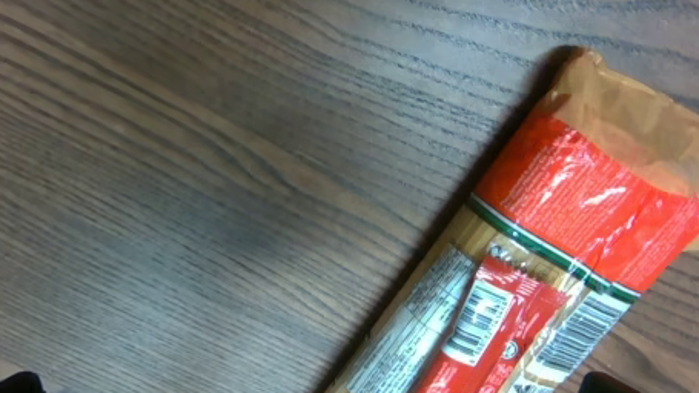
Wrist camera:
How far does the camera sit from the point at column 146, row 31?

7.6 inches

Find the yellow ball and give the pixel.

This photo doesn't show any yellow ball.

Give a pixel on the spaghetti packet, and its distance along the optical axis in inches.

column 592, row 200, 7.5 inches

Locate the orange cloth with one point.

I can't find the orange cloth in this picture.

please estimate depth for the point at column 0, row 169

7.9 inches

